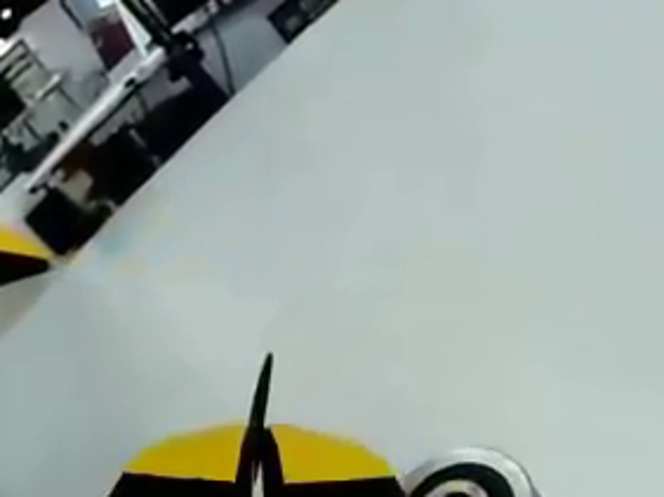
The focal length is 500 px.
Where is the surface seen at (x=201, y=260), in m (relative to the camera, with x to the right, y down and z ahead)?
(-0.092, 0.009, 0.345)

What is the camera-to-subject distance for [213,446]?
0.09 meters

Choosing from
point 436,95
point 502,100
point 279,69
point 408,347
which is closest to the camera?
point 408,347

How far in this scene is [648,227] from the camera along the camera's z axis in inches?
6.32

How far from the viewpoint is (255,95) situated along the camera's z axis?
0.61 meters

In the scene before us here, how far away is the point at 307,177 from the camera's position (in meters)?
0.35

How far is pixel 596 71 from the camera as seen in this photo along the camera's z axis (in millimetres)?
242

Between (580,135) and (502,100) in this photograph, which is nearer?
(580,135)

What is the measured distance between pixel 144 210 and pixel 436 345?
1.375 ft

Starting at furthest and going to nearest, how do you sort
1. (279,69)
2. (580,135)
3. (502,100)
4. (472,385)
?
(279,69)
(502,100)
(580,135)
(472,385)

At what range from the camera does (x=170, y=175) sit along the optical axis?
55.4 centimetres

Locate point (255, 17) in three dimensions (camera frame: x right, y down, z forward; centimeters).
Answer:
(-30.9, -97.5, 194.0)

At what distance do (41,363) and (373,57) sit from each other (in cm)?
42.1

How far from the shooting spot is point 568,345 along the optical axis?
151 mm

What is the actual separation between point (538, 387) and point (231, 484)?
10.8 centimetres

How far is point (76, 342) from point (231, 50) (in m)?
1.89

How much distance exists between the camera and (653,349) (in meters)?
0.13

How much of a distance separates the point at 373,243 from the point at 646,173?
136 mm

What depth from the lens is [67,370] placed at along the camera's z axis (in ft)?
1.08

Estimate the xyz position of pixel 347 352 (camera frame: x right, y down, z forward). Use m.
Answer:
(0.007, 0.044, 0.207)

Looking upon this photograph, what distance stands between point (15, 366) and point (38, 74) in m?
4.57

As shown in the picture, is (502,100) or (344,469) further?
(502,100)

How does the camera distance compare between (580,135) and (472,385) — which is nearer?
(472,385)
